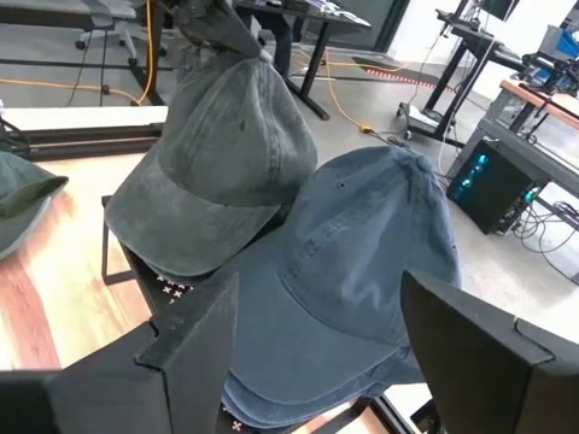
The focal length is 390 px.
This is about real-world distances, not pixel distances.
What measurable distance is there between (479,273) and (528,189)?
0.624 m

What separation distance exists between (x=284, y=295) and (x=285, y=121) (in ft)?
0.574

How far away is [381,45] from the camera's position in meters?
4.586

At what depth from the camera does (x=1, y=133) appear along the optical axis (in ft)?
2.118

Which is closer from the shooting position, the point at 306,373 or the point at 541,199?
the point at 306,373

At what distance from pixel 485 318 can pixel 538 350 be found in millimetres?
12

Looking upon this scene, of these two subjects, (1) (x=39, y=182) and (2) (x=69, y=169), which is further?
(2) (x=69, y=169)

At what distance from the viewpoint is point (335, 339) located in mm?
299

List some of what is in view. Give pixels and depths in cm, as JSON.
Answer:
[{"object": "peak", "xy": [238, 75], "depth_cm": 36.3}]

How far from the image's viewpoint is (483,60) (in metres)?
2.808

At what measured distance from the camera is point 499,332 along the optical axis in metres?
0.069

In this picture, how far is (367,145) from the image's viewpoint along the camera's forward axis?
10.024ft

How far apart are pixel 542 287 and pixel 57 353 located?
101.72 inches

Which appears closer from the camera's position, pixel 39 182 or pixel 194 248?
pixel 194 248

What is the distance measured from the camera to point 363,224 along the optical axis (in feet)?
1.011

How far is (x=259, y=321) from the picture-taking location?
309 mm

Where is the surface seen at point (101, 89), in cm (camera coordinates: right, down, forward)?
(-123.7, -84.0, 256.7)

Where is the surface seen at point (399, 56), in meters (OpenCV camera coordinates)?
(1.296, -1.887, 4.575)
